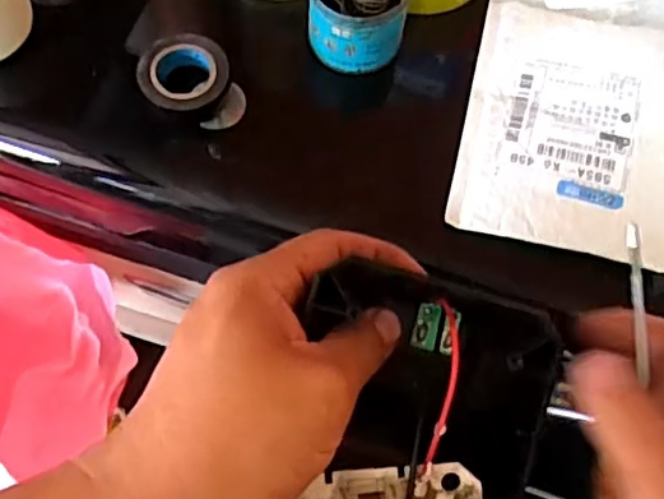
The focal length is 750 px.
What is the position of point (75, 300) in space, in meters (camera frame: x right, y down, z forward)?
(-0.186, 0.037, 0.545)

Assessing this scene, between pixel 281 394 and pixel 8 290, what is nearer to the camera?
pixel 281 394

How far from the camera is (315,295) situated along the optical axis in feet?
0.884

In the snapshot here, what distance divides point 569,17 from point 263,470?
0.363m

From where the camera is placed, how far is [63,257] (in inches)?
21.32

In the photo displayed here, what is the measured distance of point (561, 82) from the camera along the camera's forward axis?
44.6 cm

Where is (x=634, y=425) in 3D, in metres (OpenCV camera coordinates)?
(0.095, 0.055, 0.236)

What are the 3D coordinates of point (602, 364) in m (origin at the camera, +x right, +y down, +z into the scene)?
(0.090, 0.038, 0.249)

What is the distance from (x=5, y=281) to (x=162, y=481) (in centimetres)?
40.7

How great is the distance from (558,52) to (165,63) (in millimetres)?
240

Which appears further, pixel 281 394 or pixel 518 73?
pixel 518 73

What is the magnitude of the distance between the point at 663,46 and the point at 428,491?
332mm

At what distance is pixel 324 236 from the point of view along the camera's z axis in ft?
0.953

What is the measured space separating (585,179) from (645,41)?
115 millimetres

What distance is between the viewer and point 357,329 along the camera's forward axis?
10.85 inches

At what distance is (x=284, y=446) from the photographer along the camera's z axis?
229 millimetres

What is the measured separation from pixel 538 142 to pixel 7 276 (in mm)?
398

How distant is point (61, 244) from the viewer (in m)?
0.545

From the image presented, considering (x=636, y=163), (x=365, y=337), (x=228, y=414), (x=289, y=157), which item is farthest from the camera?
(x=289, y=157)

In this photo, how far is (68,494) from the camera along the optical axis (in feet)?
0.721

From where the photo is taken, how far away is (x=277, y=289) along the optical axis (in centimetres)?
26.6

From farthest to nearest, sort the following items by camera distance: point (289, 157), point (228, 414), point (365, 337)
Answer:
point (289, 157) → point (365, 337) → point (228, 414)
